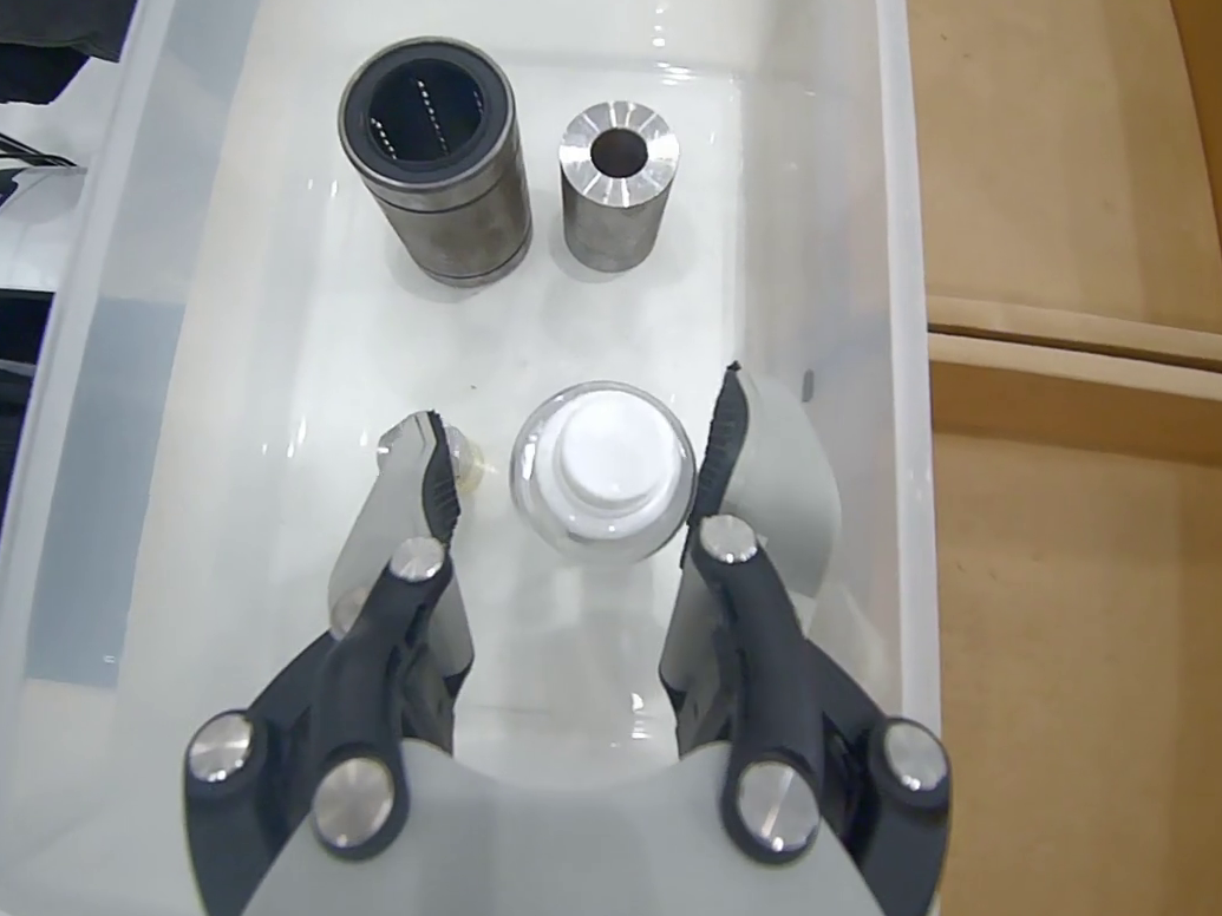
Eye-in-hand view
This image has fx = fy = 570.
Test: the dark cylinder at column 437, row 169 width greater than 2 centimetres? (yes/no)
Yes
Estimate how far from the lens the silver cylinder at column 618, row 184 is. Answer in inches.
7.0 inches
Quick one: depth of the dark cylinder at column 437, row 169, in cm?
15.8 centimetres
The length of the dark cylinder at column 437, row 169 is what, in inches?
3.1 inches
